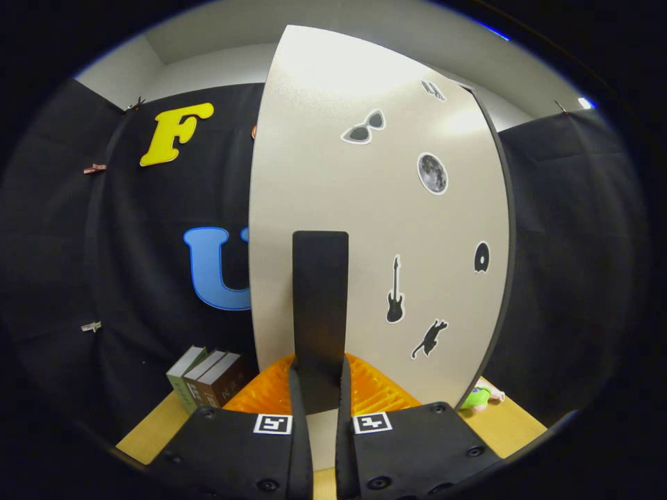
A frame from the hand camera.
Judging by eye, the spot at (358,198) is 172 mm from the camera.
Going straight from the spot at (181,332) to the spot at (422,174) covers 847 mm.
The camera's distance to the spot at (181,332) comes out to 614 mm.
